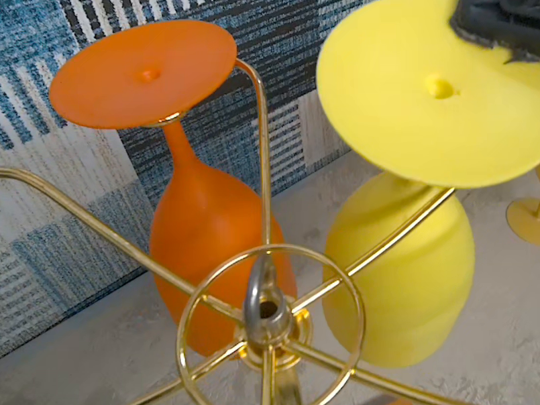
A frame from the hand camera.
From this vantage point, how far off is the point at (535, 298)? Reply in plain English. It's about 46.4 centimetres away.
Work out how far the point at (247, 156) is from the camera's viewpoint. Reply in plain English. Close to 58.9 centimetres.
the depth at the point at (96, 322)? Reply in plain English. Somewhere near 53.7 centimetres.
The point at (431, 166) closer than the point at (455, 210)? Yep
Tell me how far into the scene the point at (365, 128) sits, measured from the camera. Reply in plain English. The camera is 12.3 centimetres from the point at (365, 128).
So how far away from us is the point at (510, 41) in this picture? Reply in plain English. Roughly 12.8 centimetres from the viewpoint.
